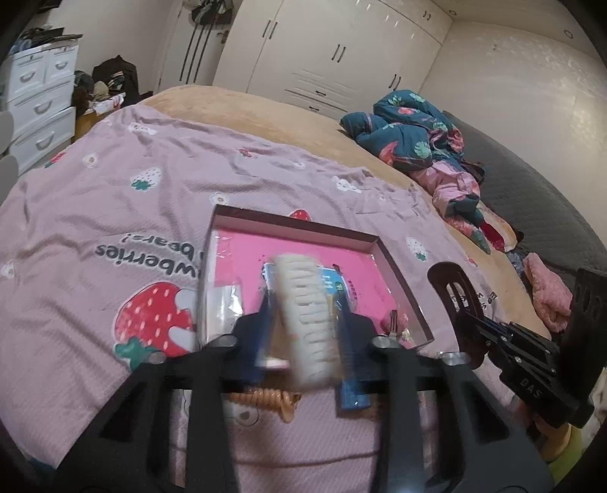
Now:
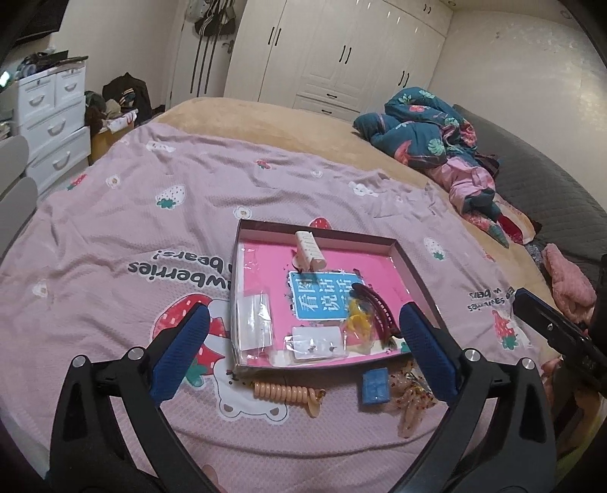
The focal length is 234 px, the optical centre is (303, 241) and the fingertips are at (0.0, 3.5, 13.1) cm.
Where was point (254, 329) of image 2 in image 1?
[223, 323]
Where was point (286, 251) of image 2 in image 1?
[263, 241]
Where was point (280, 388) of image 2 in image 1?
[251, 389]
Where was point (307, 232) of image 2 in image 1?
[286, 222]
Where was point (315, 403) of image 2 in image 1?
[289, 407]
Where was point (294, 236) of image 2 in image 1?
[272, 226]
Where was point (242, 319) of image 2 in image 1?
[211, 311]
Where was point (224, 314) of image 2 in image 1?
[191, 306]
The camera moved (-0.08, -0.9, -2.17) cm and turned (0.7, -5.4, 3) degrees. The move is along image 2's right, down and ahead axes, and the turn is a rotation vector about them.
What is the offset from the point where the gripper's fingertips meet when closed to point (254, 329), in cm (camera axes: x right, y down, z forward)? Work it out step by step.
In image 1: (223, 323)
Lens distortion: small
Without the rotation = (223, 323) rotated by (-0.7, 5.4, -3) degrees = (251, 327)
Shift in x = 251 - 254 = -3 px, too small to triangulate
Depth ≈ 24.3 cm
Right of the camera ≈ -5.4 cm
Down from the camera ≈ 9.8 cm
From the fingertips = (right, down, depth) - fingertips = (-5.4, 9.8, 24.3) - (0.0, 3.5, 13.1) = (-5.4, 6.3, 11.2) cm
Between the fingers? no
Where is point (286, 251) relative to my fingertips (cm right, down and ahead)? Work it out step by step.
In image 1: (263, 241)
Lens distortion: small
Without the rotation = (263, 241) rotated by (-0.7, 5.4, -3) degrees = (286, 245)
Shift in y = 245 - 251 = -6 px, too small to triangulate
Depth ≈ 37.9 cm
Right of the camera = (x - centre x) × depth / focal length = (286 - 303) × 37.9 / 234 = -2.8 cm
Down from the camera = (y - centre y) × depth / focal length = (251 - 241) × 37.9 / 234 = 1.6 cm
From the fingertips = (right, down, depth) - fingertips = (-2.8, 1.6, 37.9) - (0.0, 3.5, 13.1) = (-2.8, -1.9, 24.8) cm
Between the fingers? no
